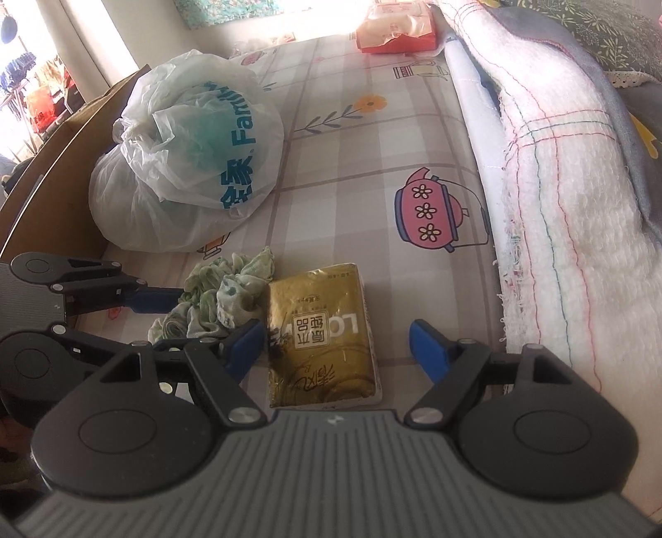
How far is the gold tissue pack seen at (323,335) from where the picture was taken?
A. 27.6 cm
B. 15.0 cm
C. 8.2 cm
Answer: B.
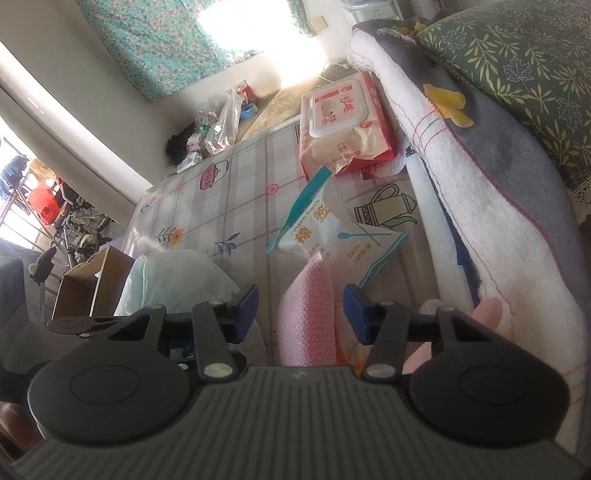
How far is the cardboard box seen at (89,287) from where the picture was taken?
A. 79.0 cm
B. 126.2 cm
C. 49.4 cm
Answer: C.
